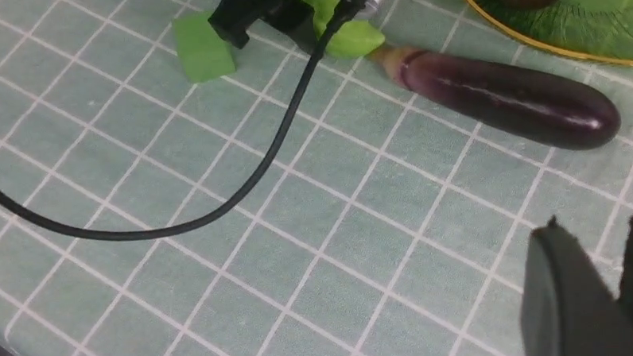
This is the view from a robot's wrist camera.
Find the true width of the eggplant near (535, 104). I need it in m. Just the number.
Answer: 0.039
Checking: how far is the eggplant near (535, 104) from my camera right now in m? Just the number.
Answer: 0.444
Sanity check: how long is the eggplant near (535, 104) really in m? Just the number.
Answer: 0.168
